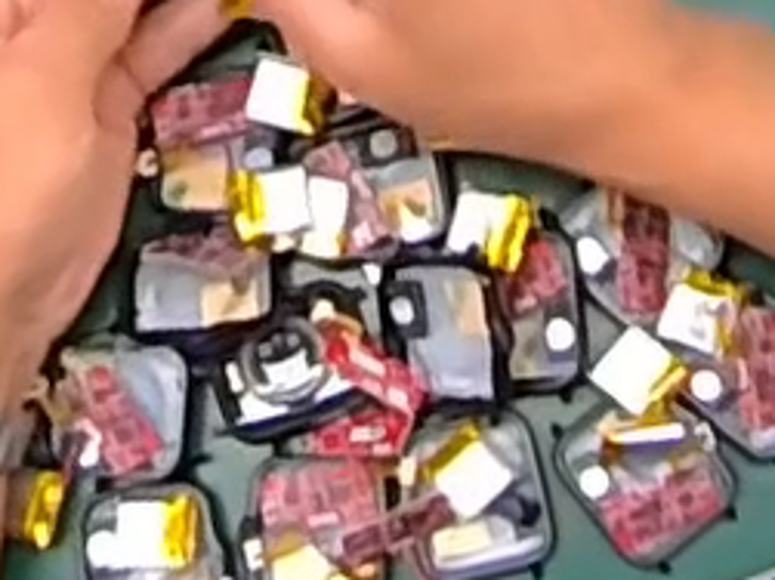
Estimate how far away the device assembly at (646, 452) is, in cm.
48.0
